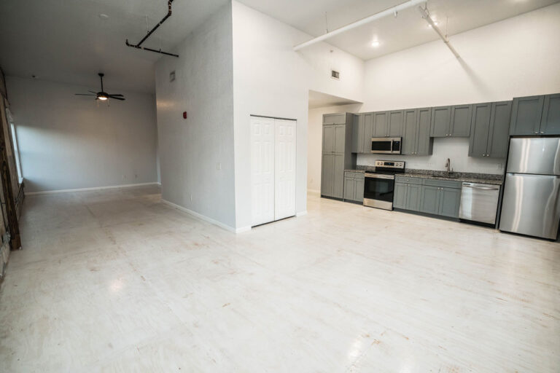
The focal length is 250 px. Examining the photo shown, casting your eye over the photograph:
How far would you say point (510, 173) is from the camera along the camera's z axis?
433cm

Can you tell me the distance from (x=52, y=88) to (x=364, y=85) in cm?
993

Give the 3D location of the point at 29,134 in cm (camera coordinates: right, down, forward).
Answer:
(-790, -164, 785)

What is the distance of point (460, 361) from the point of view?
1785 millimetres

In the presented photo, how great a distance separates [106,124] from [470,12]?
11.0 m

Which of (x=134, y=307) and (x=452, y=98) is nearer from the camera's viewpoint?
(x=134, y=307)

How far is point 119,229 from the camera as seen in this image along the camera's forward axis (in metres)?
4.63

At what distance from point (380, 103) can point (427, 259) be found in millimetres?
4705

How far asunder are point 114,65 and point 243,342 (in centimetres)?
788

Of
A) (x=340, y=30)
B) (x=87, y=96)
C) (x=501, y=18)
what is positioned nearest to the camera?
(x=340, y=30)

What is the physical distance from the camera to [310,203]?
678cm

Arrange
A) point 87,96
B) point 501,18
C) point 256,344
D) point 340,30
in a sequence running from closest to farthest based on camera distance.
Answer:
point 256,344 → point 340,30 → point 501,18 → point 87,96

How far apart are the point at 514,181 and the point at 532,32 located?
2.79 meters

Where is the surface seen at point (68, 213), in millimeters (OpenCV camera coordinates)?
(-4867, 630, 5734)

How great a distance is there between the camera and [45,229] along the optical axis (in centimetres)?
464

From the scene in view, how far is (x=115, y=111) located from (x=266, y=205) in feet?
26.7

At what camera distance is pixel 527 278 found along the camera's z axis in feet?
9.64

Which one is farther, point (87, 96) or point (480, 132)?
point (87, 96)

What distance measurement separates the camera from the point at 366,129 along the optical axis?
6680 mm

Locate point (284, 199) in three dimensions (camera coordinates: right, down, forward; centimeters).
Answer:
(10, 27, 523)

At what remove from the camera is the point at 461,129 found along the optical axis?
5.18 metres

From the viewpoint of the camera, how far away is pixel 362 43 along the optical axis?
574 cm

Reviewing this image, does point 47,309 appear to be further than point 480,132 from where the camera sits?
No
